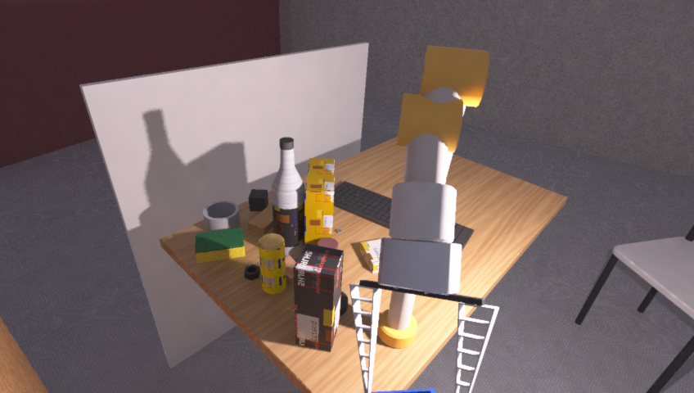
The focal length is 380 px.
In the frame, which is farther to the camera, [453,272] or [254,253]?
[254,253]

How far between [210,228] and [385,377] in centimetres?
57.6

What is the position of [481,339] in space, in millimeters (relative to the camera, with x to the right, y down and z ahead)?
(122, 130, 344)

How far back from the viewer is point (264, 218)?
1.033m

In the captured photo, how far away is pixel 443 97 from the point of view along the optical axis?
38.9cm

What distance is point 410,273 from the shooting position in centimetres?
37.7

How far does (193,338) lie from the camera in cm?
154.1

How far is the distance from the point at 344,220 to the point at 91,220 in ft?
6.430

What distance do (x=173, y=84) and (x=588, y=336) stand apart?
6.586 feet

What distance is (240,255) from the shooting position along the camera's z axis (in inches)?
36.34

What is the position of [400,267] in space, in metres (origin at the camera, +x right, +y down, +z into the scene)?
(0.054, 0.072, 0.384)

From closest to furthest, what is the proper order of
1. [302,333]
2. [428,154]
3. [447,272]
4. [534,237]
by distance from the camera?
[447,272] → [428,154] → [302,333] → [534,237]

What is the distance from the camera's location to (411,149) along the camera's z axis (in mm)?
398

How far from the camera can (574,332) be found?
1.784 m

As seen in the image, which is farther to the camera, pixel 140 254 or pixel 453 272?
pixel 140 254

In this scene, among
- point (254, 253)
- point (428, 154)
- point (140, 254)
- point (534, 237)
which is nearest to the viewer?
point (428, 154)

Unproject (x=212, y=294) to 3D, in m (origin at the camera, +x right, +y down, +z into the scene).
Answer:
(-0.295, 0.215, 0.832)

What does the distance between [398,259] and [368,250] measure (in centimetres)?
55.2

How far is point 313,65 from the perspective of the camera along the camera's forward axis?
4.683 ft

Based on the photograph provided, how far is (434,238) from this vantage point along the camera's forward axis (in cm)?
36.6

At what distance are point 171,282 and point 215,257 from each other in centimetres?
56.2

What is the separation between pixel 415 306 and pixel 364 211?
347mm
